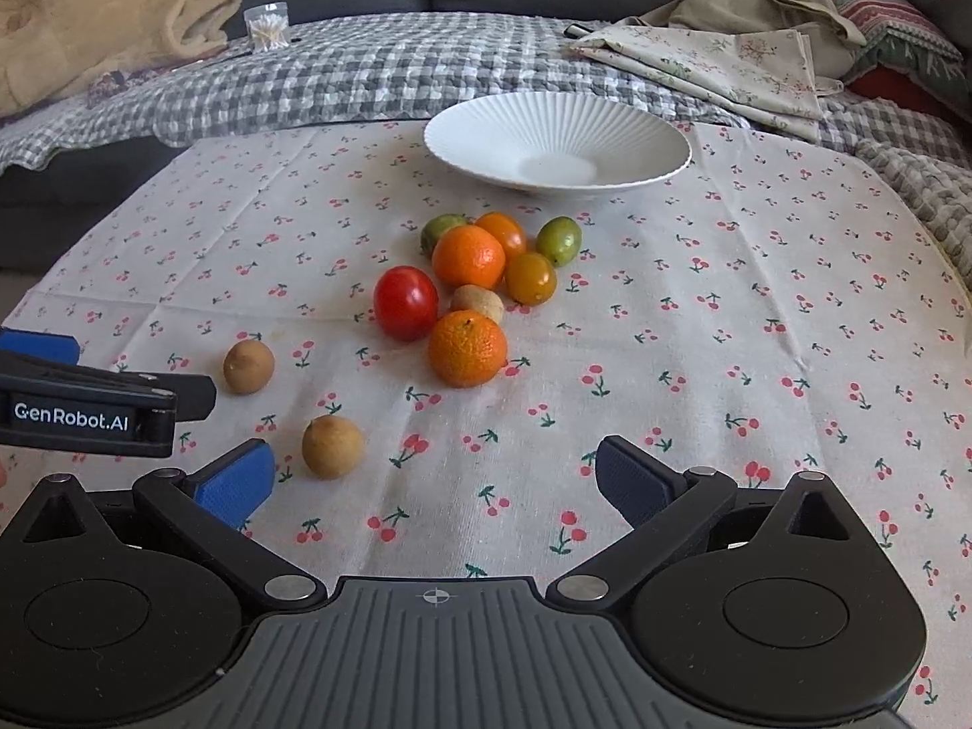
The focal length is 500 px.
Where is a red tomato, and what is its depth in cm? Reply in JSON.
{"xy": [405, 295], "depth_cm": 25.2}
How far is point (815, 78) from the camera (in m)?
0.454
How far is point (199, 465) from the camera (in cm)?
21.4
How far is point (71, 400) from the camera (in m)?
0.115
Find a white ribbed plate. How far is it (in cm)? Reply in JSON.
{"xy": [528, 142], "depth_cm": 42.4}
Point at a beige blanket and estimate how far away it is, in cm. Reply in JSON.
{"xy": [63, 17], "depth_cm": 77.4}
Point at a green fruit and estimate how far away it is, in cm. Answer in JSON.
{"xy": [561, 238], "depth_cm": 29.3}
